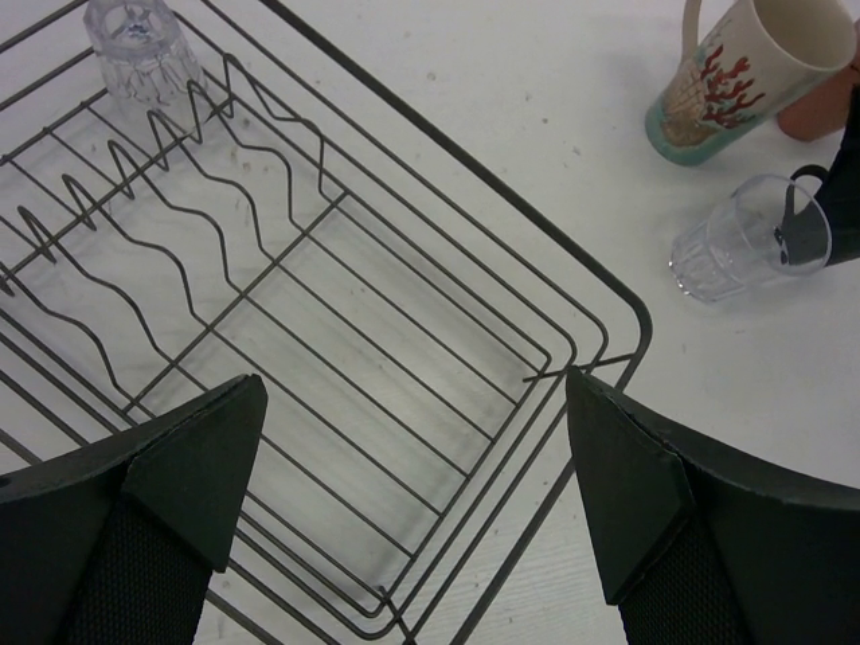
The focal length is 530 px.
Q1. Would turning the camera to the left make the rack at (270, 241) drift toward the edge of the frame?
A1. no

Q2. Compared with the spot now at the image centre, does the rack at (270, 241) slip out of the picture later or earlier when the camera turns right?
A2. earlier

